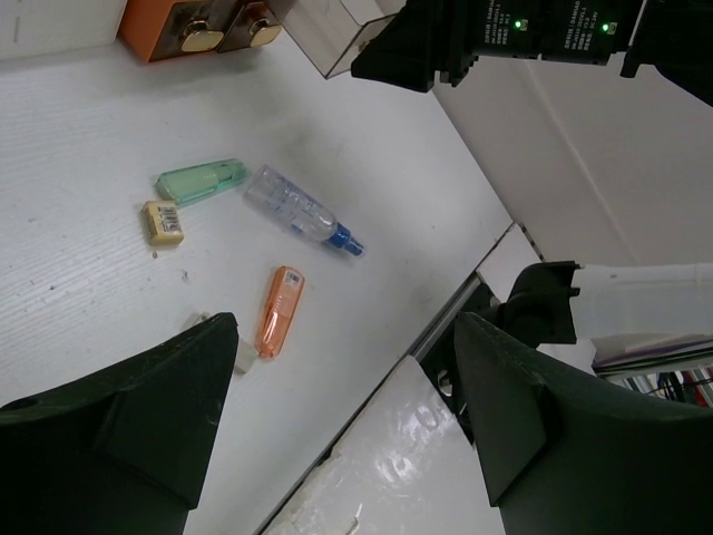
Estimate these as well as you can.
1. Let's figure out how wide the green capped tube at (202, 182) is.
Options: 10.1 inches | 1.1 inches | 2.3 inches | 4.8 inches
1.1 inches
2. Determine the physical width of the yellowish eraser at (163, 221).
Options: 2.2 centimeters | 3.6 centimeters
2.2 centimeters
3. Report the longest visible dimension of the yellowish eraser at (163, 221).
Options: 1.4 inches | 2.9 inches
1.4 inches
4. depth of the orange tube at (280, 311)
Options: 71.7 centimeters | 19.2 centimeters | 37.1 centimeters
37.1 centimeters
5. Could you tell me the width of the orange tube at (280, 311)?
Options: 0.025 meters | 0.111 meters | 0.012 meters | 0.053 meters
0.025 meters
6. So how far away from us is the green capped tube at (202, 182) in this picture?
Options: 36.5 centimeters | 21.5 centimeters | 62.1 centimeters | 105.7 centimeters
36.5 centimeters
